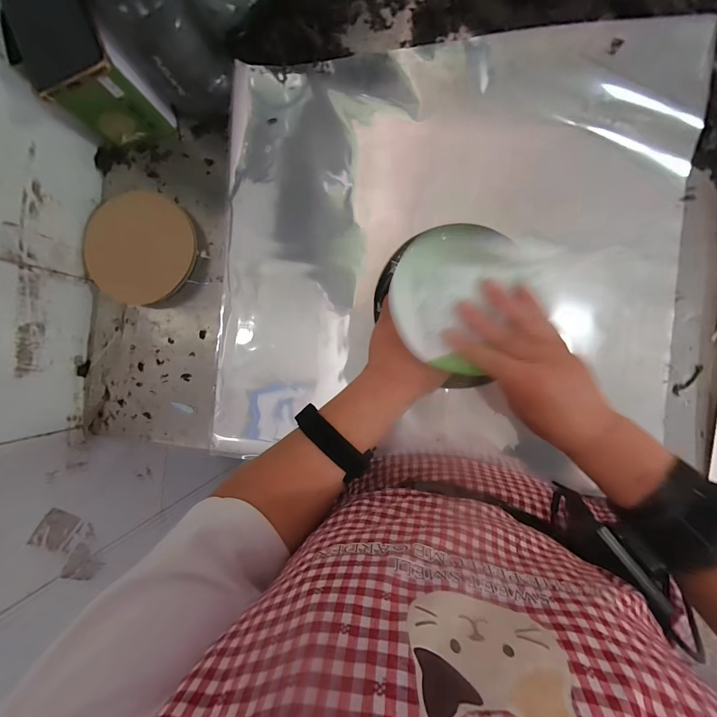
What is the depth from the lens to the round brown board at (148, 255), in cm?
42.1
